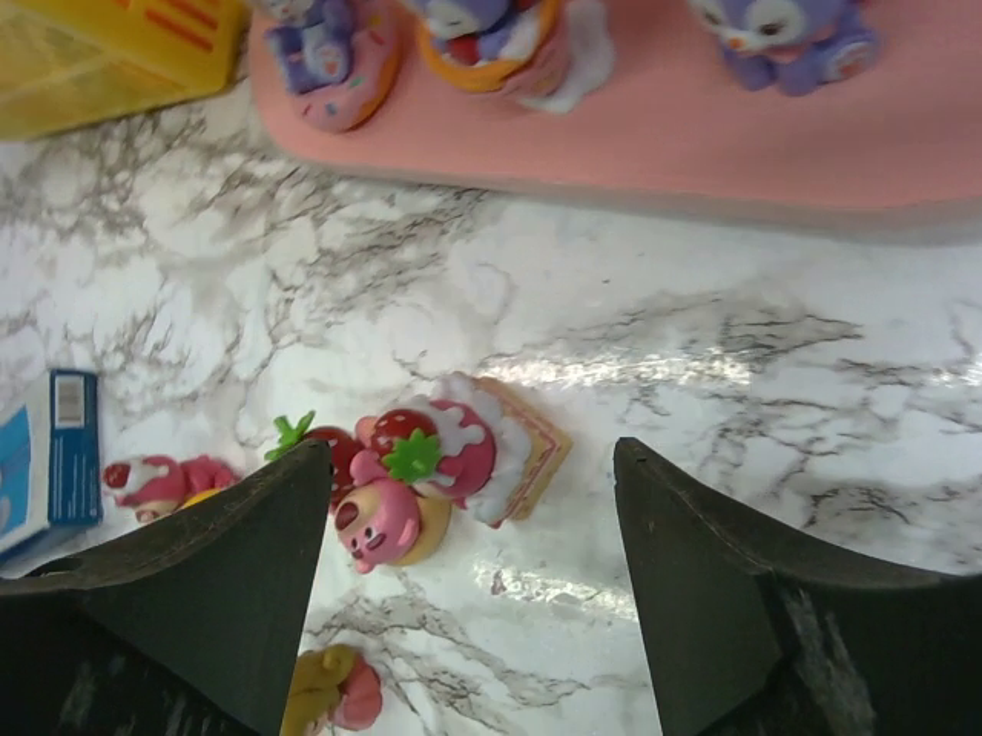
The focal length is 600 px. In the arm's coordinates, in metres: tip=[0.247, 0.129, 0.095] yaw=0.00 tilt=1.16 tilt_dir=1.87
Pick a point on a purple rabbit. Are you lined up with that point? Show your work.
Purple rabbit: pixel (800, 45)
Where the gripper would land, going straight down: (607, 460)
Error right in the picture ≈ 0.080 m
Error up in the picture ≈ 0.096 m
Picture right, in the arm's axes = (cos(yaw), sin(yaw)) = (cos(0.00), sin(0.00)) = (1.000, 0.000)
Picture up, in the arm's axes = (-sin(yaw), cos(yaw)) = (0.000, 1.000)
Move = error right × picture right + error up × picture up = 0.080 × (1.000, 0.000) + 0.096 × (0.000, 1.000) = (0.080, 0.096) m
Target = tip + move = (0.247, 0.129) + (0.080, 0.096) = (0.327, 0.225) m
Length of the move = √(0.080² + 0.096²) = 0.125 m
Lined up (within 0.02 m)? 0.125 ≥ 0.02, so no
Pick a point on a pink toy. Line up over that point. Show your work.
Pink toy: pixel (148, 483)
Where the gripper would land, going straight down: (607, 460)
Error right in the picture ≈ -0.225 m
Error up in the picture ≈ -0.005 m
Picture right, in the arm's axes = (cos(yaw), sin(yaw)) = (cos(0.00), sin(0.00)) = (1.000, 0.000)
Picture up, in the arm's axes = (-sin(yaw), cos(yaw)) = (0.000, 1.000)
Move = error right × picture right + error up × picture up = -0.225 × (1.000, 0.000) + (-0.005) × (0.000, 1.000) = (-0.225, -0.005) m
Target = tip + move = (0.247, 0.129) + (-0.225, -0.005) = (0.022, 0.124) m
Length of the move = √((-0.225)² + (-0.005)²) = 0.225 m
Lined up before moving (within 0.02 m)? 0.225 ≥ 0.02, so no
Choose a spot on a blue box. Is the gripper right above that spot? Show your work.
Blue box: pixel (49, 433)
Where the gripper would land, going straight down: (607, 460)
Error right in the picture ≈ -0.398 m
Error up in the picture ≈ 0.032 m
Picture right, in the arm's axes = (cos(yaw), sin(yaw)) = (cos(0.00), sin(0.00)) = (1.000, 0.000)
Picture up, in the arm's axes = (-sin(yaw), cos(yaw)) = (0.000, 1.000)
Move = error right × picture right + error up × picture up = -0.398 × (1.000, 0.000) + 0.032 × (0.000, 1.000) = (-0.398, 0.032) m
Target = tip + move = (0.247, 0.129) + (-0.398, 0.032) = (-0.151, 0.161) m
Length of the move = √((-0.398)² + 0.032²) = 0.399 m
Lined up (within 0.02 m)? 0.399 ≥ 0.02, so no
